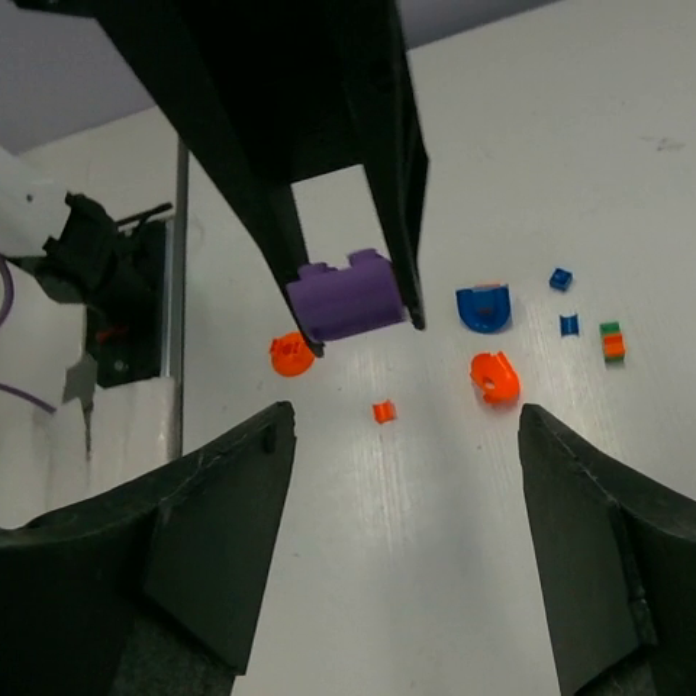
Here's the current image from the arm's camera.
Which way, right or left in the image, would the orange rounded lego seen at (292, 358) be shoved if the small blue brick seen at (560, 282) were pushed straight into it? Left
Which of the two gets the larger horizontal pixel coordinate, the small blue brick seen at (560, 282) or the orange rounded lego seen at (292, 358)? The small blue brick
